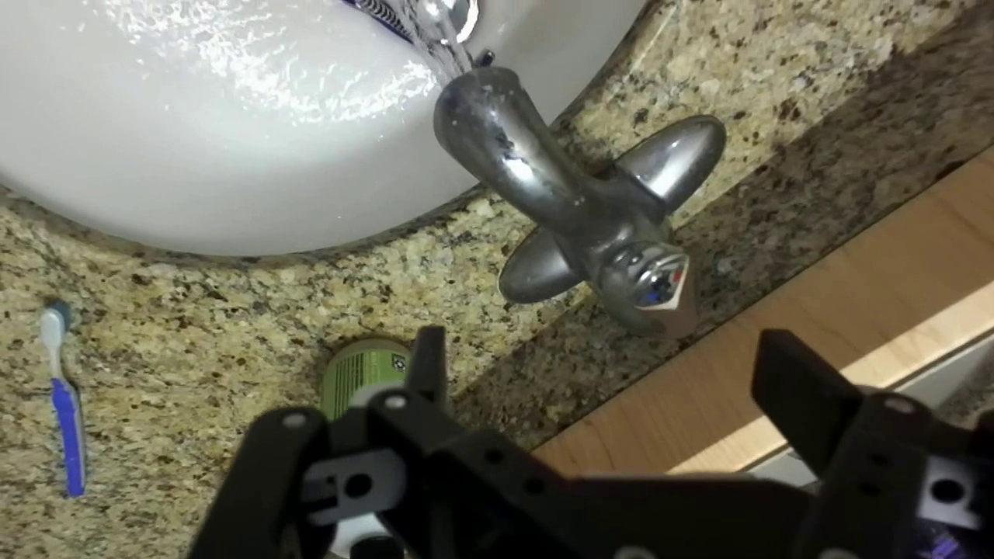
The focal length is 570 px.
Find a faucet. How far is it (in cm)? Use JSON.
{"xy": [599, 239], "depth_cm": 27.9}
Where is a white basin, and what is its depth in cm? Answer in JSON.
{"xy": [215, 121], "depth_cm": 37.9}
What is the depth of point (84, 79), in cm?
32.8
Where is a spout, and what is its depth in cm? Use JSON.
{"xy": [491, 130], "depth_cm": 22.2}
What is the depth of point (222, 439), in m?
0.414
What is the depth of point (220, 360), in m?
0.367
